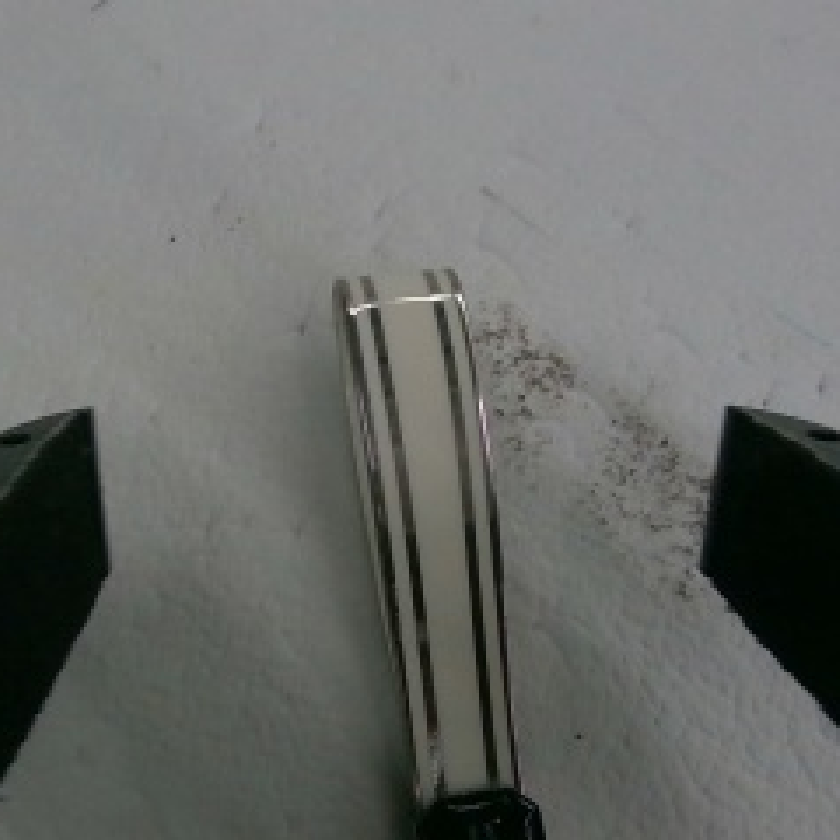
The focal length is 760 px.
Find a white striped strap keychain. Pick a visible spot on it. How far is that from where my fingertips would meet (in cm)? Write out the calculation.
Where the fingertips would meet: pixel (384, 477), depth ~ 11.2 cm
White striped strap keychain: pixel (414, 407), depth ~ 10.4 cm
Ahead = object depth - fingertip depth = 10.4 - 11.2 = -0.8 cm
Right of the fingertips ~ 0.4 cm
Down from the fingertips ~ -1.0 cm
Total distance = sqrt(ahead**2 + right**2 + down**2) = sqrt((-0.8)**2 + 0.4**2 + (-1.0)**2) = 1.3 cm
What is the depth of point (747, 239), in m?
0.134
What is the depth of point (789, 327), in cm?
12.9
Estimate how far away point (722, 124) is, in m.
0.142
